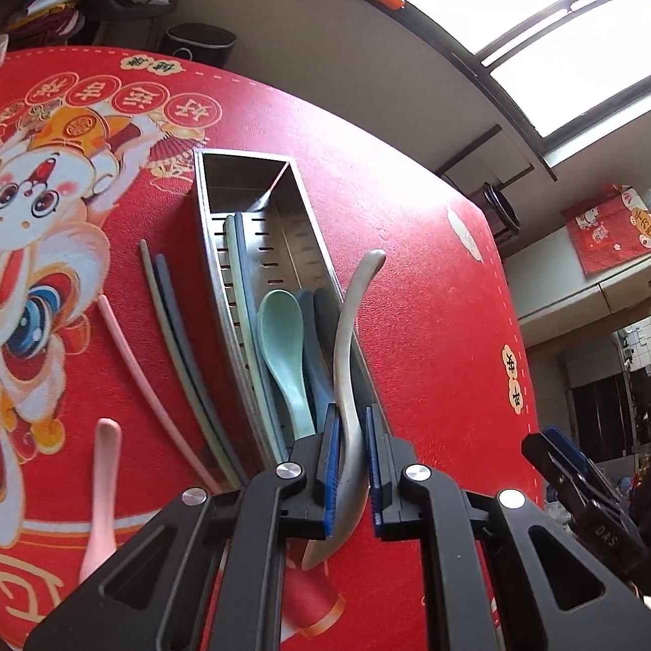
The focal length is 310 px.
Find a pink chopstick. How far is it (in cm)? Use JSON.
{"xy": [139, 370], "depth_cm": 15.7}
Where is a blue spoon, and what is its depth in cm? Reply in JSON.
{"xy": [312, 345], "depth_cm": 23.4}
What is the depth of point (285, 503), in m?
0.069
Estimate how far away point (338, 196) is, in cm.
33.4
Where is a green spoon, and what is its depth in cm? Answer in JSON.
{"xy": [281, 340], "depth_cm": 21.6}
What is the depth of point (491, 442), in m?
0.352
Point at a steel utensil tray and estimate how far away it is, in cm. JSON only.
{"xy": [249, 168], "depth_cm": 23.3}
